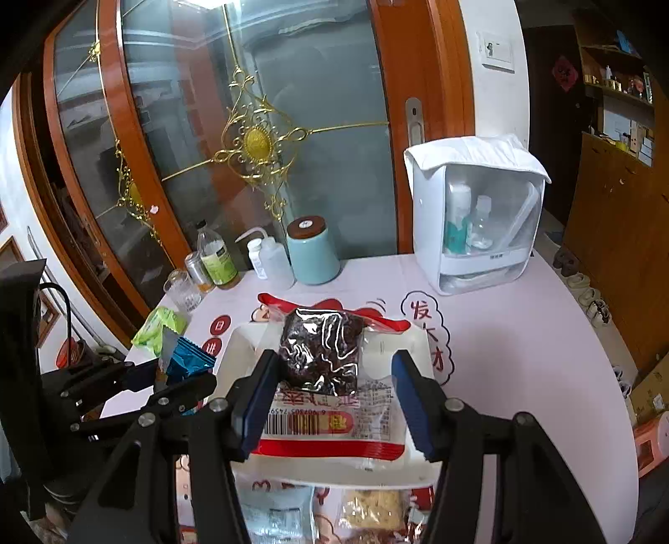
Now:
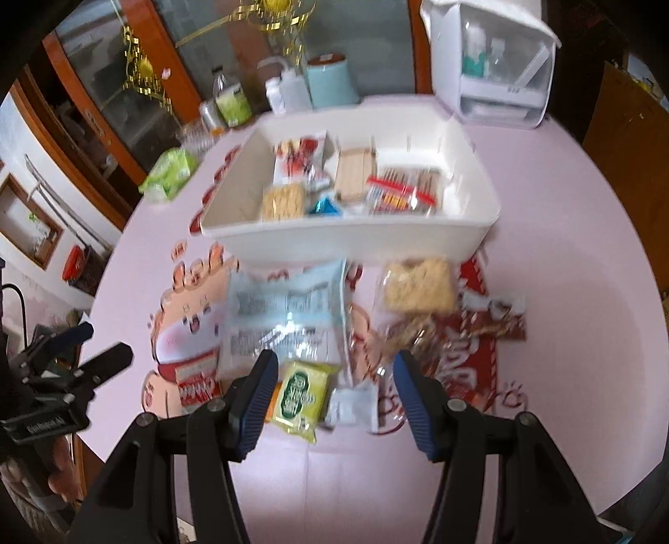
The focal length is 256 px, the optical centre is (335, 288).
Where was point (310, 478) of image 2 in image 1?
out of view
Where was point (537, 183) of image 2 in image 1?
[509, 367]
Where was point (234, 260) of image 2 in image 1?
hidden
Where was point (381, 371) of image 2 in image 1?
out of view
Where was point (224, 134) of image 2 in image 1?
[210, 290]
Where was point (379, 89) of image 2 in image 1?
[361, 246]
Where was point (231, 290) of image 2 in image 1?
hidden
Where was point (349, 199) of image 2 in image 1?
hidden
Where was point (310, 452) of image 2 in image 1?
out of view
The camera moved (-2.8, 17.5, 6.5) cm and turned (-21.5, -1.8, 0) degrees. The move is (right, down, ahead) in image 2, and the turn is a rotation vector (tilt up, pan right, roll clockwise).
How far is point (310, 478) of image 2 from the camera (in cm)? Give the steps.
Same point in image 1: out of view, so can't triangulate
Estimated depth ≈ 19.6 cm
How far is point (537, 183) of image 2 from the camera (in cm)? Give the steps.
Same point in image 1: (509, 367)
Lens distortion: too large to triangulate
Estimated depth ≈ 30.0 cm
